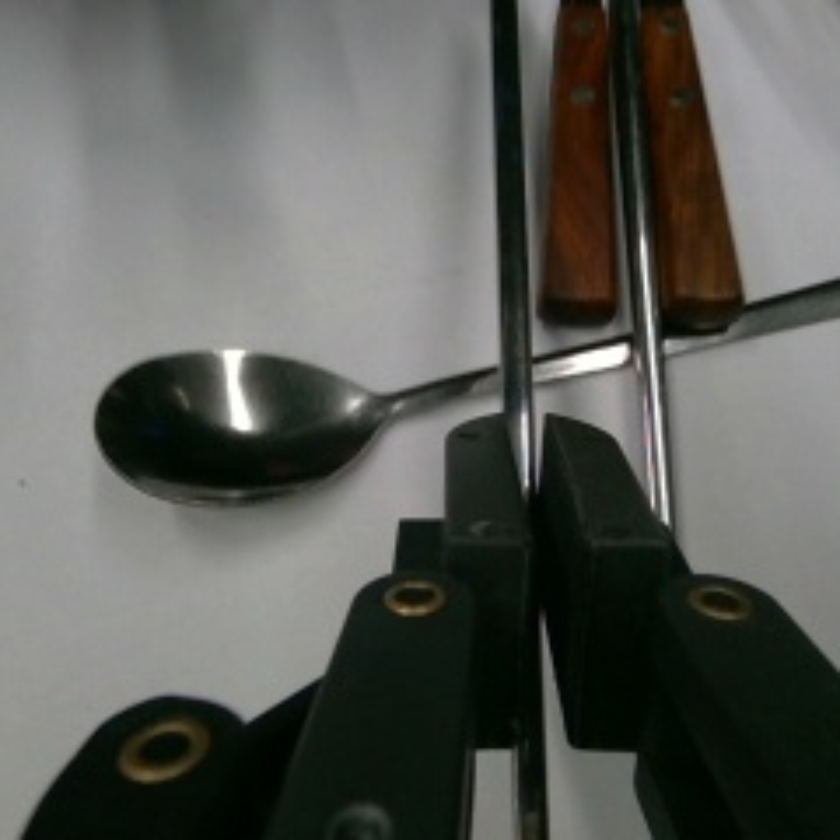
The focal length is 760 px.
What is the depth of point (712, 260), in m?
0.16
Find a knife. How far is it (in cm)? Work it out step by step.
Position in the image: (691, 222)
Edges: (652, 168), (715, 163)
Apparent size = √((715 - 652)² + (168 - 163)²) = 63 px
True size ≈ 1.4 cm
Distance = focal length × true size / apparent size = 760 × 1.4 / 63 = 16.9 cm
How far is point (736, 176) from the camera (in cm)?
18.2
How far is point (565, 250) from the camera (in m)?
0.16
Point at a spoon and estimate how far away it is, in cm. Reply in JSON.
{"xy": [229, 425], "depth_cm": 14.1}
